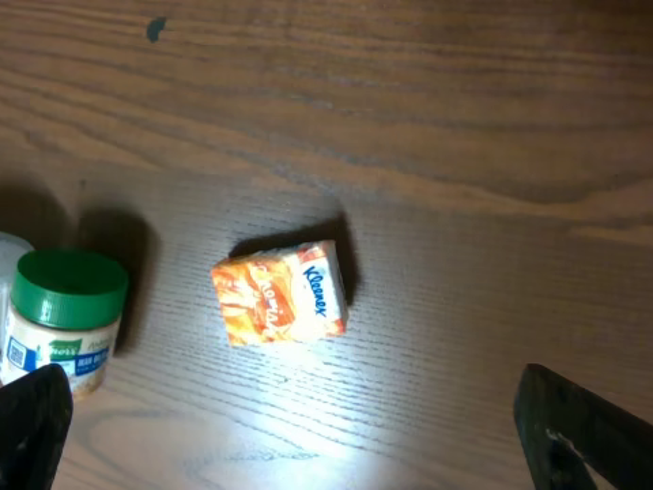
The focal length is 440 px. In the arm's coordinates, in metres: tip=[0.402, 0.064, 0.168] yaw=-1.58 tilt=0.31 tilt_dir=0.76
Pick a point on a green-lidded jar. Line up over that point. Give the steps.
Green-lidded jar: pixel (68, 291)
Where the gripper would land: (354, 243)
Error right in the picture: about -0.157 m
Error up in the picture: about -0.026 m
Picture right, in the arm's axes = (cos(yaw), sin(yaw)) = (cos(-1.58), sin(-1.58)) = (-0.009, -1.000)
Picture up, in the arm's axes = (-sin(yaw), cos(yaw)) = (1.000, -0.009)
Move = error right * picture right + error up * picture up = -0.157 * (-0.009, -1.000) + (-0.026) * (1.000, -0.009) = (-0.025, 0.157) m
Goal = tip + move = (0.402, 0.064) + (-0.025, 0.157) = (0.377, 0.221) m
Distance to move = sqrt((-0.025)^2 + 0.157^2) = 0.159 m
Already lined up (within 0.02 m)? 0.159 >= 0.02, so no
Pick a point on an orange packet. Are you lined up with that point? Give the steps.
Orange packet: pixel (280, 293)
Where the gripper would land: (354, 243)
Error right in the picture: about -0.038 m
Error up in the picture: about -0.025 m
Picture right, in the arm's axes = (cos(yaw), sin(yaw)) = (cos(-1.58), sin(-1.58)) = (-0.009, -1.000)
Picture up, in the arm's axes = (-sin(yaw), cos(yaw)) = (1.000, -0.009)
Move = error right * picture right + error up * picture up = -0.038 * (-0.009, -1.000) + (-0.025) * (1.000, -0.009) = (-0.025, 0.038) m
Goal = tip + move = (0.402, 0.064) + (-0.025, 0.038) = (0.377, 0.102) m
Distance to move = sqrt((-0.025)^2 + 0.038^2) = 0.045 m
Lined up (within 0.02 m)? 0.045 >= 0.02, so no
